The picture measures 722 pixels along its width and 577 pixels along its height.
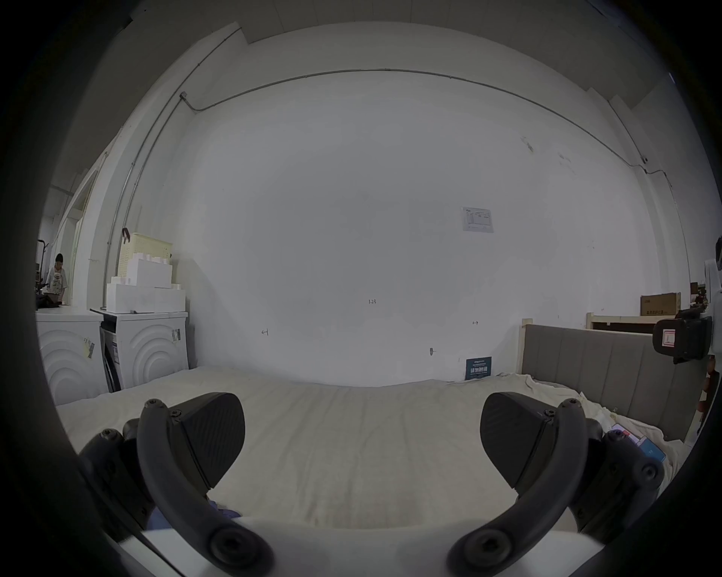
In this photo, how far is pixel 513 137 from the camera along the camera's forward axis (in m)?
1.185

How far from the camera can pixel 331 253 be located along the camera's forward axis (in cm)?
119.4

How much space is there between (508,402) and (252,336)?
4.469 ft

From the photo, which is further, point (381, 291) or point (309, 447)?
point (381, 291)

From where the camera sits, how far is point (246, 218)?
1247mm

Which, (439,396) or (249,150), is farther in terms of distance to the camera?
(249,150)

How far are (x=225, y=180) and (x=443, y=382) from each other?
6.659 ft

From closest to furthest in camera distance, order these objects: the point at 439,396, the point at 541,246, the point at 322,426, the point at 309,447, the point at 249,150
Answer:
1. the point at 309,447
2. the point at 322,426
3. the point at 439,396
4. the point at 541,246
5. the point at 249,150

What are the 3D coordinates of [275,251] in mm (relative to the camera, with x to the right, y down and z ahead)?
(-523, -229, 1215)

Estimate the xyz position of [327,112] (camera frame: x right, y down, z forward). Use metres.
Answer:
(-0.270, -1.393, 1.288)

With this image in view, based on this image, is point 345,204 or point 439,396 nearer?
point 439,396

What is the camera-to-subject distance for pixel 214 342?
1.198 m

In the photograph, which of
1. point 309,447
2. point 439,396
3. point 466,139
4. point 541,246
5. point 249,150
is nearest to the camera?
point 309,447

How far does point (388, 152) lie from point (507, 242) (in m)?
0.981

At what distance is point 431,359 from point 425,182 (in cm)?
106.8

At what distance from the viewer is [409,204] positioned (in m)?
1.191

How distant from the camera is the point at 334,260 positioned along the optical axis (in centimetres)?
119.0

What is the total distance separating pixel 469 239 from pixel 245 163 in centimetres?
167.6

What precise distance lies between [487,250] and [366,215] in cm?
76.8

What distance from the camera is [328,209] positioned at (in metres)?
1.216

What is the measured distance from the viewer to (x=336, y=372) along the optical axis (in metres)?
1.135

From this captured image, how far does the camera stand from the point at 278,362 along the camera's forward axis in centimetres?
116.1

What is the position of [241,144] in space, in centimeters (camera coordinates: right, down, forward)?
(-99.7, -120.0, 131.3)
